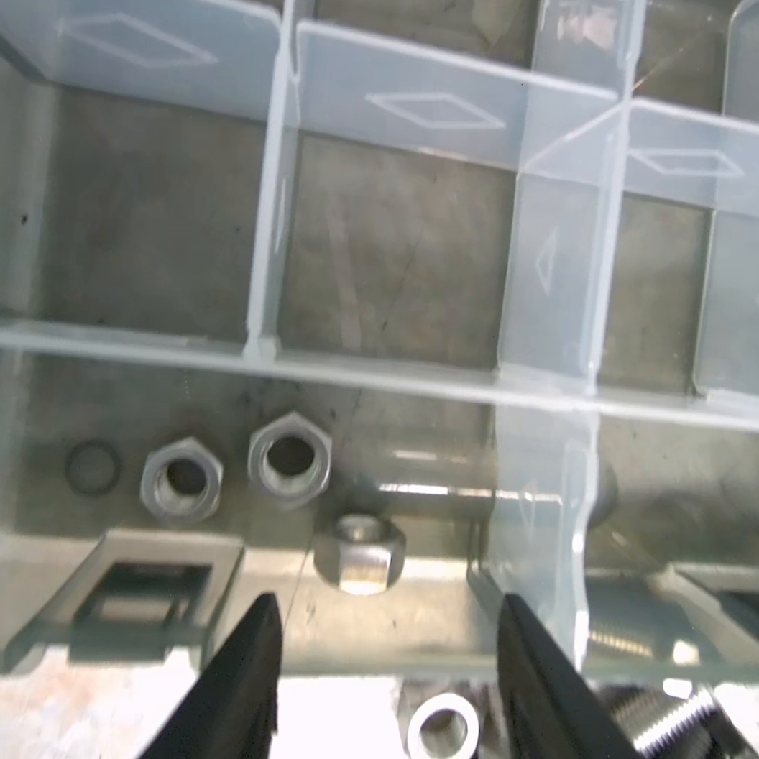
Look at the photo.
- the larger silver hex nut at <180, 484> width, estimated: 2.1 centimetres
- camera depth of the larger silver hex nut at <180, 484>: 14.2 centimetres
